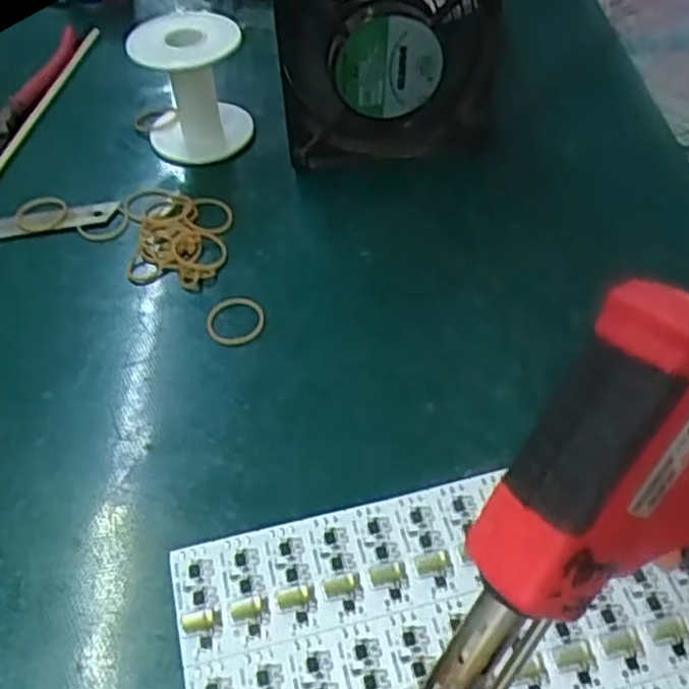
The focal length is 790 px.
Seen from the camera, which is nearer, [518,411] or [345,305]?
[518,411]

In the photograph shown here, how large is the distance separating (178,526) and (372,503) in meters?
0.080

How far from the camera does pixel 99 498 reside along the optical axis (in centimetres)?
32.9

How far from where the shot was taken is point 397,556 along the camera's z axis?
31.0cm

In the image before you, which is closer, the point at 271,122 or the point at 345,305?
the point at 345,305

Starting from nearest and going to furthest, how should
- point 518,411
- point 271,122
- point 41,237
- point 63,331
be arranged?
point 518,411, point 63,331, point 41,237, point 271,122

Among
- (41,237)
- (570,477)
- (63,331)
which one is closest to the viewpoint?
(570,477)

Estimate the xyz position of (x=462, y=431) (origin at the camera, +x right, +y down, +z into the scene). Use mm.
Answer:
(52, 38, 349)

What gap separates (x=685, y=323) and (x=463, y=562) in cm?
16.2

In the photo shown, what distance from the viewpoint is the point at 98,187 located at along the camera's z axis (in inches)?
18.47

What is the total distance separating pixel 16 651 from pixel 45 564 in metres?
0.035

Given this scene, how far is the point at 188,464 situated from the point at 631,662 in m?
0.189

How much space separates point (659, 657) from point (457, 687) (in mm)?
117

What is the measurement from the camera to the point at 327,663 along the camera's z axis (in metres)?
0.282

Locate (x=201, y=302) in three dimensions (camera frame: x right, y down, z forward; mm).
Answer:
(-75, -22, 408)

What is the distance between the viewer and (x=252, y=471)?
0.337m

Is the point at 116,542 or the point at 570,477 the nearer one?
the point at 570,477

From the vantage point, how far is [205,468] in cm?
33.9

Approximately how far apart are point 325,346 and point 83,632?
16.6 centimetres

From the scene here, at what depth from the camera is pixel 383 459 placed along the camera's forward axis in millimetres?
341

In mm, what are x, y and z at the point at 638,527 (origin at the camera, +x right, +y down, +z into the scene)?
(71, 44, 190)

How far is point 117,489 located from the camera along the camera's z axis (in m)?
0.331

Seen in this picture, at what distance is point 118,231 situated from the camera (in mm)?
440
